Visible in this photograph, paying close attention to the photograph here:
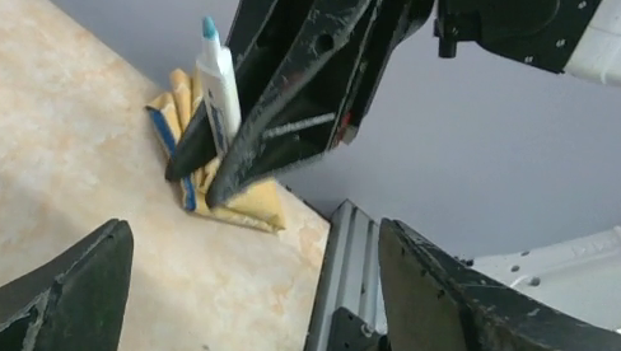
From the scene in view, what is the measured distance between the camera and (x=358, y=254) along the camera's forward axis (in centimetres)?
67.7

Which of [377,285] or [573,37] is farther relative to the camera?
[377,285]

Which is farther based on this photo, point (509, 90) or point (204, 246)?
point (509, 90)

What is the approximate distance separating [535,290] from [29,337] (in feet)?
1.206

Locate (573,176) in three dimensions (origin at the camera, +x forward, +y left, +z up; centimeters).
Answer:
(69.6, -31.4, 0.0)

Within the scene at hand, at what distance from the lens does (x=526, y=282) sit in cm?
39.1

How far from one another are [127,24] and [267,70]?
0.520 metres

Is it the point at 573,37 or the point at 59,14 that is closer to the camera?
the point at 573,37

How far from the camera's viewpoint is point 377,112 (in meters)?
0.697

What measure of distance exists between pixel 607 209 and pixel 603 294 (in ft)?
1.233

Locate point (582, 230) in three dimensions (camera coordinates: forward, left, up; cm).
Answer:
(72.8, -33.9, -6.9)

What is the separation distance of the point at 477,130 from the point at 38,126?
495 millimetres

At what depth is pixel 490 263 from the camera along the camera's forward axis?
422mm

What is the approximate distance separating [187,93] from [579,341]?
55.5 centimetres

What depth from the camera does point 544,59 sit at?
1.005ft

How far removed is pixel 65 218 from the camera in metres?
0.413

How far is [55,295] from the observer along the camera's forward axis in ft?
0.293

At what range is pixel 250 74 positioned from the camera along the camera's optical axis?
23.6cm

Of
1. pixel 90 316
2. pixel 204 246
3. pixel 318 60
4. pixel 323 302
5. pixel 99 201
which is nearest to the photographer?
pixel 90 316

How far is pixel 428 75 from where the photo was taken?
667 millimetres

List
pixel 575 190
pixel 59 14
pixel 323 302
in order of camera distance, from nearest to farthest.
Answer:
pixel 323 302 < pixel 59 14 < pixel 575 190

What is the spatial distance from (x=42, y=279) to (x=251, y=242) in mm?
459

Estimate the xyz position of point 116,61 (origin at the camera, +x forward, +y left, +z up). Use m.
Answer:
(0.616, 0.226, 0.132)
